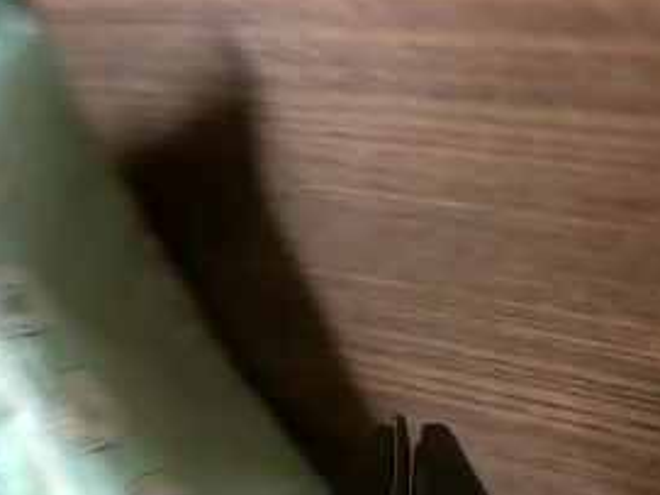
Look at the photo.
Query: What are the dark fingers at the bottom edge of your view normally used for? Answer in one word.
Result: Gripping
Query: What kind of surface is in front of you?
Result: A brown wood-grain surface
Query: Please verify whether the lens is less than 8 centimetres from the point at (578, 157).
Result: No
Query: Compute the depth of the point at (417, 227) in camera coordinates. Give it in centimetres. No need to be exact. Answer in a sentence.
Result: The z-distance from the camera to the point at (417, 227) is 13 centimetres.
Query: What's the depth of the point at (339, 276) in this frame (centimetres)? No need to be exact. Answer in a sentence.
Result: The point at (339, 276) appears at a camera distance of 14 centimetres.
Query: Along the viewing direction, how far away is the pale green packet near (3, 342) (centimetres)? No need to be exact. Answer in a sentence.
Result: The depth of the pale green packet near (3, 342) is 13 centimetres.
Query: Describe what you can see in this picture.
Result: A blurry close-up shows a pale green, shiny object, possibly a packet, on the left, casting a dark shadow on a brown wood-grain surface, with dark gripper tips at the bottom edge.
